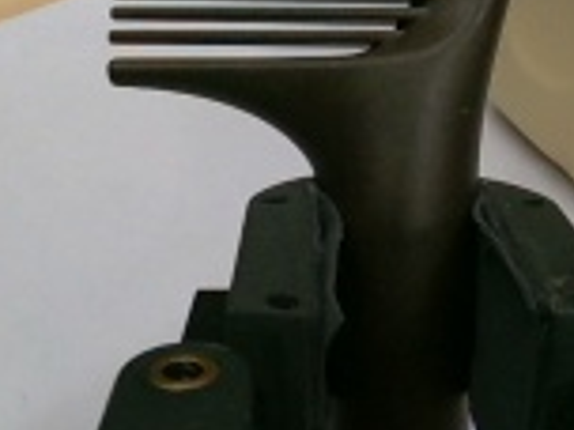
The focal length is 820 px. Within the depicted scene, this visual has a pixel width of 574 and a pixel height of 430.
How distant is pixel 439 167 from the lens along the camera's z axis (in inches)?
3.81

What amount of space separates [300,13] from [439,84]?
0.02 m

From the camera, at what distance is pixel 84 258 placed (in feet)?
0.78

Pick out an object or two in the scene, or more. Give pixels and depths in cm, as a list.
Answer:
- comb (417, 175): 9.6 cm

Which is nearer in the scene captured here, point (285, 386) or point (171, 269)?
point (285, 386)

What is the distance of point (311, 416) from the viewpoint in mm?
80

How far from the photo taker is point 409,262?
0.10 meters

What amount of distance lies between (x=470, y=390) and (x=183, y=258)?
14.7 centimetres

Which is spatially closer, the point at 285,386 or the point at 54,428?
the point at 285,386

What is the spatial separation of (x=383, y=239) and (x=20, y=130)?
19.5 cm

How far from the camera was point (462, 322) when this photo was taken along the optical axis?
0.10 metres

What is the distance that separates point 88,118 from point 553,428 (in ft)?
0.71

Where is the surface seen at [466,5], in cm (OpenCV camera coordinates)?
(2.1, -2.4, 9.6)

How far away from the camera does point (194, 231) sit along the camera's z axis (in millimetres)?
242

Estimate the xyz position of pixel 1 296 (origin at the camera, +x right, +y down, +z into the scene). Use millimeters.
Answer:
(-77, 22, 228)

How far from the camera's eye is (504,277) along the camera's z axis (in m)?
0.09

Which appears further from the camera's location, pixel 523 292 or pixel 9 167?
pixel 9 167

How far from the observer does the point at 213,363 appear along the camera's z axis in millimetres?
74
